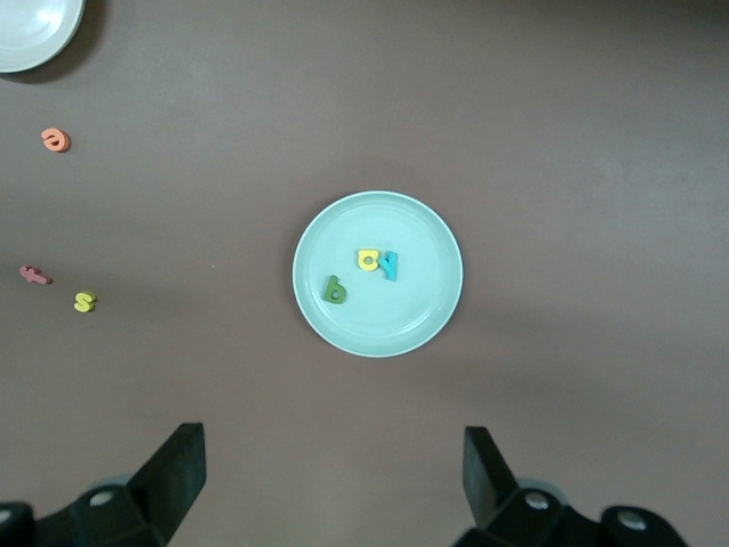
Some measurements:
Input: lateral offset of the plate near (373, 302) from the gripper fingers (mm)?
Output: 21 mm right
